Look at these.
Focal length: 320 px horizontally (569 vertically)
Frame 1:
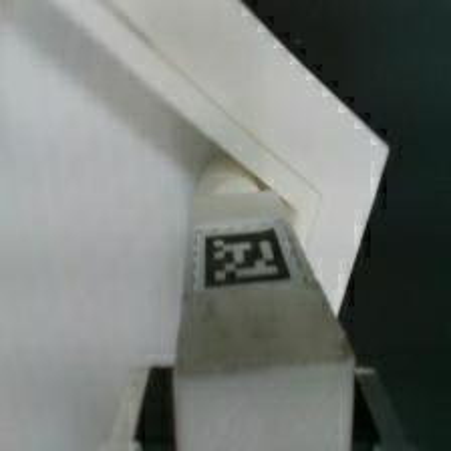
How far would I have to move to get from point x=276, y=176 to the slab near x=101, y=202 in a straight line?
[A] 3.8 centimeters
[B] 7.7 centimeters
[B] 7.7 centimeters
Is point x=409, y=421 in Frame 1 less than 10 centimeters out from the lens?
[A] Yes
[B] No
[B] No
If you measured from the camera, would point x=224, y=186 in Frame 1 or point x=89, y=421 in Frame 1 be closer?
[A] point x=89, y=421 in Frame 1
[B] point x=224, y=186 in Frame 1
[B] point x=224, y=186 in Frame 1
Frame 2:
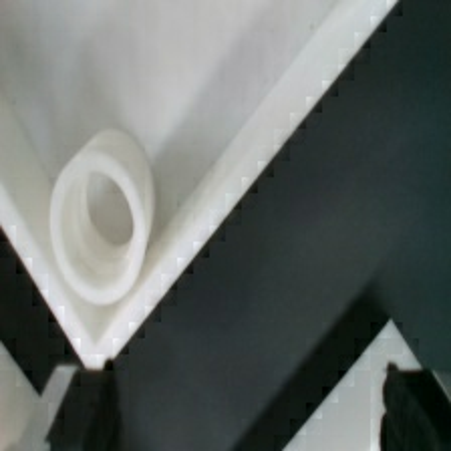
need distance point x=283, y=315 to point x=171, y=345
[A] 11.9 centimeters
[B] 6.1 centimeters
[B] 6.1 centimeters
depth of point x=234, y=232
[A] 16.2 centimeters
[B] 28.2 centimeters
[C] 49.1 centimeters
[A] 16.2 centimeters
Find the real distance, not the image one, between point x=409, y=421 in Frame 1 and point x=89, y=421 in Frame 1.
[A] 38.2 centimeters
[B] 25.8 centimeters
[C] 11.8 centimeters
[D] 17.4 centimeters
[D] 17.4 centimeters
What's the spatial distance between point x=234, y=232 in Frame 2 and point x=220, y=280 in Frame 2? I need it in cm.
1.7 centimeters
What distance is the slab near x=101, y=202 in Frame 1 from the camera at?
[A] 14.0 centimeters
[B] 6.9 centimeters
[A] 14.0 centimeters
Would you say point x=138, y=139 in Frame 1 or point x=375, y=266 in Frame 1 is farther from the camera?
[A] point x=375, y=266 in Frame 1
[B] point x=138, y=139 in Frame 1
[A] point x=375, y=266 in Frame 1
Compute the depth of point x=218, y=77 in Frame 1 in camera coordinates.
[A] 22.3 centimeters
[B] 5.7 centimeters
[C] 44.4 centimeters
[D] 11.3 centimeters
[D] 11.3 centimeters
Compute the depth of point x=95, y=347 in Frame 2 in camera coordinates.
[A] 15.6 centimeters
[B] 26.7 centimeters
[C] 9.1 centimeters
[A] 15.6 centimeters
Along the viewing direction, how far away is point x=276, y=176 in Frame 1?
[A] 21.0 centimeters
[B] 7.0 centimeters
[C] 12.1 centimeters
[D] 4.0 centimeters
[C] 12.1 centimeters
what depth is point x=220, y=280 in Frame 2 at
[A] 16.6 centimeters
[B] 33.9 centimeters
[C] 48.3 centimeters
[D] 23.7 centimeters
[A] 16.6 centimeters
